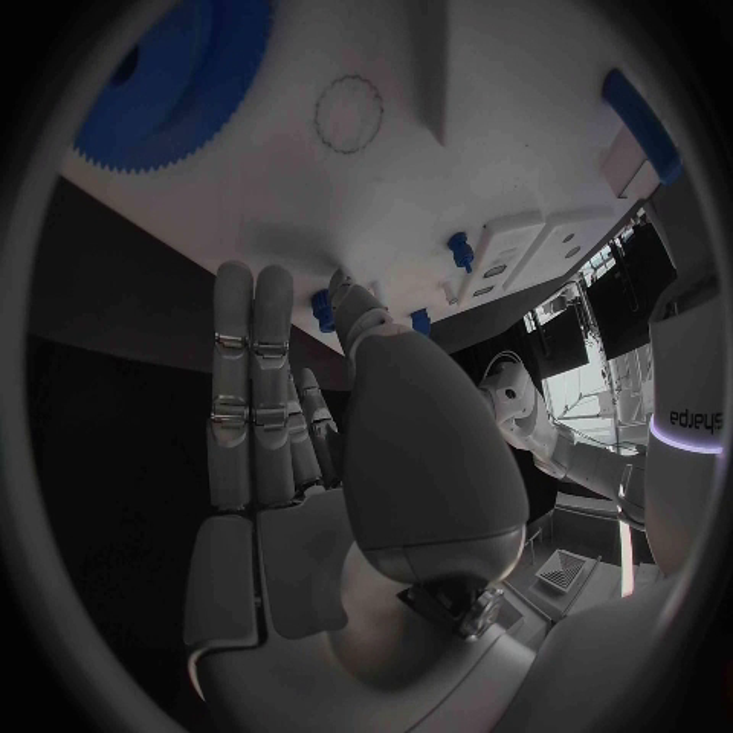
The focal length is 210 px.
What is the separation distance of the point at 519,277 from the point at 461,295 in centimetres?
7.7

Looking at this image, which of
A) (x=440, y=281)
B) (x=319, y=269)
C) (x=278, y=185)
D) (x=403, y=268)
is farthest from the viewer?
(x=440, y=281)

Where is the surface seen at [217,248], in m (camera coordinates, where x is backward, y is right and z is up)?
(-0.076, -0.067, 0.044)

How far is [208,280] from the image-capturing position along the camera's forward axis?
9.3 centimetres

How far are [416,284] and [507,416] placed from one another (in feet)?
0.81

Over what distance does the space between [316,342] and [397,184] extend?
17.9 cm

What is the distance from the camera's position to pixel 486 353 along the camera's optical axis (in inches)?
53.55

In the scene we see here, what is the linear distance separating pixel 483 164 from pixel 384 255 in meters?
0.07

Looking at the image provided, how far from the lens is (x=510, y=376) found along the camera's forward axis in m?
0.26

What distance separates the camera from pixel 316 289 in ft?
0.44

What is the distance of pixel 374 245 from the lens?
111 mm

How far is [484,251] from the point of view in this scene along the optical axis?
5.03 inches

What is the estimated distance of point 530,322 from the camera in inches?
51.13

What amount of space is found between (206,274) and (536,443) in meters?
0.47

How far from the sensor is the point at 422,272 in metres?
0.15

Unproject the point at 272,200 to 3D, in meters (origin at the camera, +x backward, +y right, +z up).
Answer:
(-0.068, -0.036, 0.053)

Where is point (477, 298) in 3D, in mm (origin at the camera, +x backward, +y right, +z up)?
(-220, 140, 64)

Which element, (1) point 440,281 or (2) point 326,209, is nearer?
(2) point 326,209

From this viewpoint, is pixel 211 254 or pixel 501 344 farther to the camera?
pixel 501 344

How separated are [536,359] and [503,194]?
1647 mm

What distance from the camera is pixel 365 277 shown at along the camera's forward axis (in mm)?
138

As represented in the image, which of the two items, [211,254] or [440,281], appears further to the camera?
[440,281]

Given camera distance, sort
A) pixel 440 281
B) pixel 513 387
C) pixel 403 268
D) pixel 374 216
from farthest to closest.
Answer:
pixel 513 387 > pixel 440 281 > pixel 403 268 > pixel 374 216
